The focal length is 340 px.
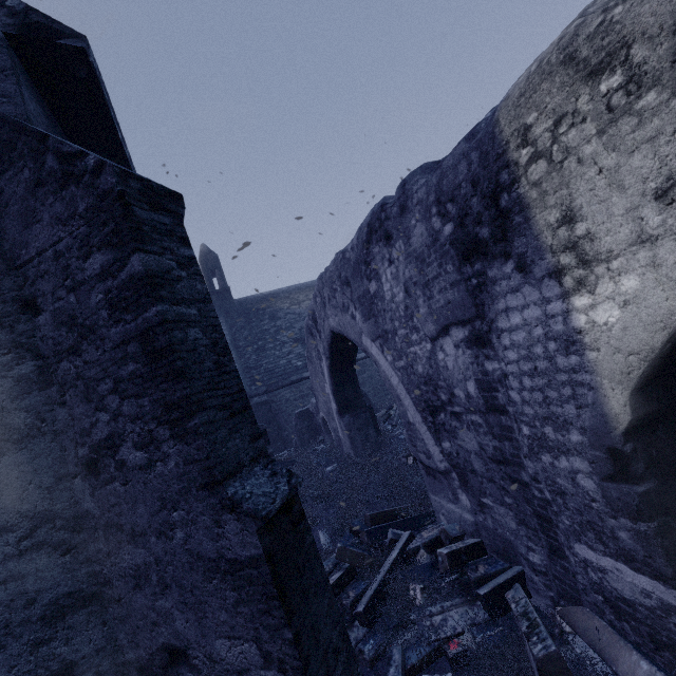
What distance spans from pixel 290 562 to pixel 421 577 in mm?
2177

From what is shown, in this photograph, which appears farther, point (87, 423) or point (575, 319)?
point (87, 423)

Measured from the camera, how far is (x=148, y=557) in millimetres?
2678

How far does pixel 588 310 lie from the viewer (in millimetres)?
1990

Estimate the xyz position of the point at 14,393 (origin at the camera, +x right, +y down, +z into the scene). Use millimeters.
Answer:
(-2793, 478, 2916)

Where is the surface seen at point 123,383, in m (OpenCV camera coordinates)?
(-1.73, 0.37, 2.72)

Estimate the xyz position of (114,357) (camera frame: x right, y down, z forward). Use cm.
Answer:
(-181, 16, 273)

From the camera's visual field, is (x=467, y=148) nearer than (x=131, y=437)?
Yes

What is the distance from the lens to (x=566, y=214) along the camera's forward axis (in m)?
1.95

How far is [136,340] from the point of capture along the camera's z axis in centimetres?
263

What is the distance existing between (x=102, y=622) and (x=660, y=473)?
14.1 ft

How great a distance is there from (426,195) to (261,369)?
14.7 meters

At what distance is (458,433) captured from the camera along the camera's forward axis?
153 inches

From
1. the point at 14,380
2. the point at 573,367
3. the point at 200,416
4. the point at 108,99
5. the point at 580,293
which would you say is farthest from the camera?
the point at 108,99

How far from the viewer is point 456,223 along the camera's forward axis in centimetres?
278

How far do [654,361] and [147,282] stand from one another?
10.7 ft

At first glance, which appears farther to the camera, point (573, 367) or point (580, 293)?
point (573, 367)

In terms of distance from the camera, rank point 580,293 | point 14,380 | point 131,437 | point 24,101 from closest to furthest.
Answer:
1. point 580,293
2. point 131,437
3. point 14,380
4. point 24,101

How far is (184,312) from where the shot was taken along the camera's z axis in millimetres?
2760

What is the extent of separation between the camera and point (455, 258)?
2930mm

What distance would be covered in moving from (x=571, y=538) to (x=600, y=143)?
279 centimetres

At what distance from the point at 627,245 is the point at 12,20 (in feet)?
18.9

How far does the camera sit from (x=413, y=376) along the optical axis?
4.32 meters
